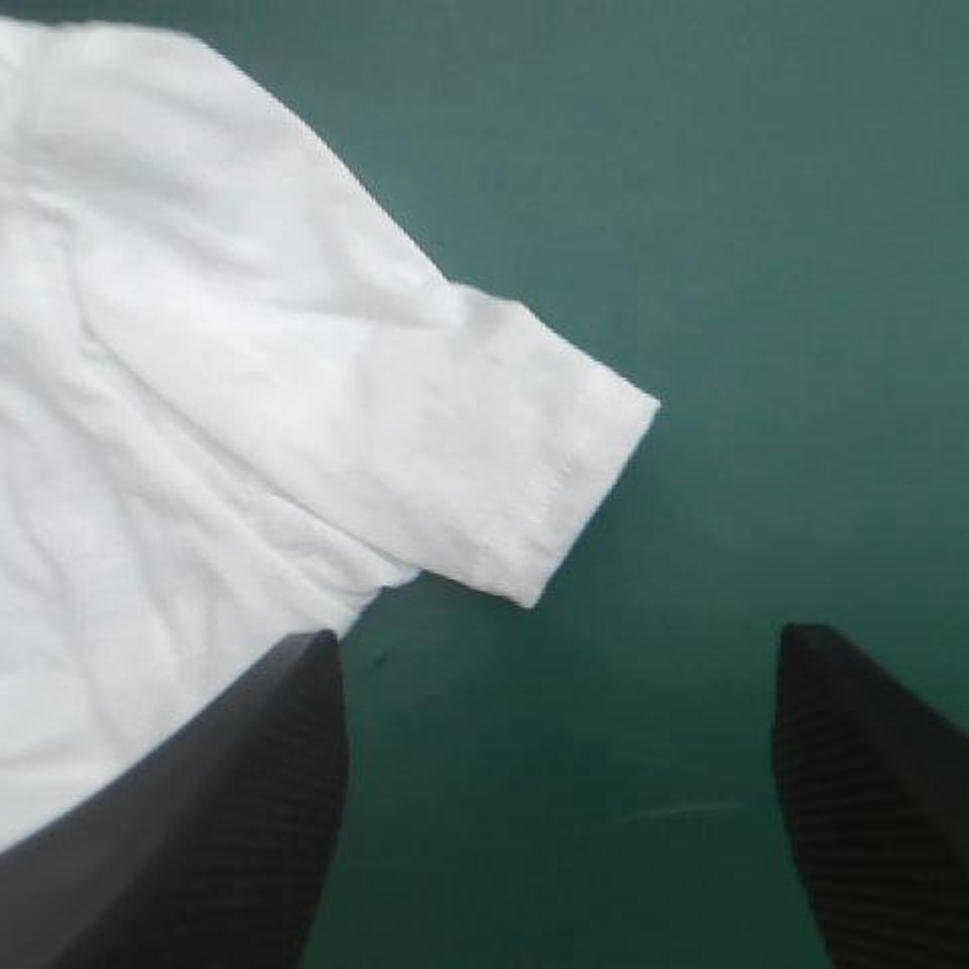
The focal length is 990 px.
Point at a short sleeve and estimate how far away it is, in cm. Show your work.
Position in the image: (404, 402)
Edge pixels: (35, 106), (576, 535)
Size in pixels = √((576 − 35)² + (535 − 106)²) = 690 px
True size ≈ 17.2 cm
Distance = focal length × true size ÷ size in pixels = 990 × 17.2 ÷ 690 = 24.7 cm
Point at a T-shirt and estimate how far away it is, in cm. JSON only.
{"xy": [202, 408], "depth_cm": 25.4}
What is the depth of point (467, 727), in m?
0.270
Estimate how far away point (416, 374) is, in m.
0.252
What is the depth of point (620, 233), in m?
0.266
